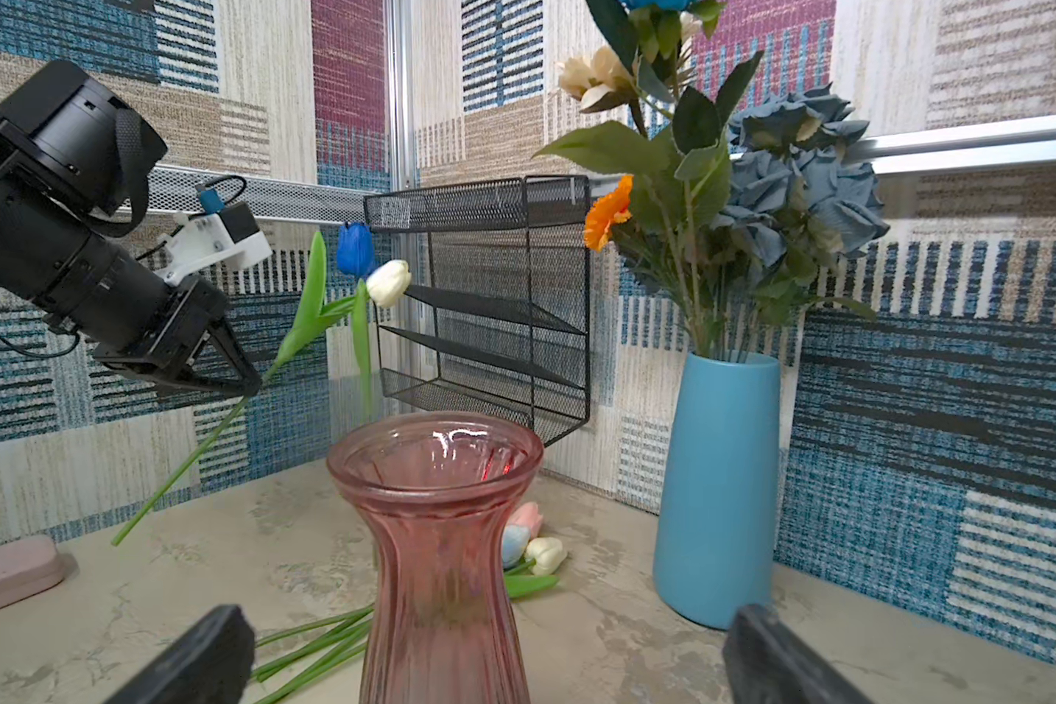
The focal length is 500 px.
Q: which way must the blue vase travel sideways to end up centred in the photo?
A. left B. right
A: A
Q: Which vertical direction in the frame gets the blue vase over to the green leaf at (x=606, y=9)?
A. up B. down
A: A
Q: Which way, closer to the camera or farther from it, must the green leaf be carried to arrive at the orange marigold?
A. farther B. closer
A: A
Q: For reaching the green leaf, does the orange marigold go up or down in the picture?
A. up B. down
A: A
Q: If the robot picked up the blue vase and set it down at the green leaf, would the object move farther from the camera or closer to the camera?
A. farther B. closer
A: B
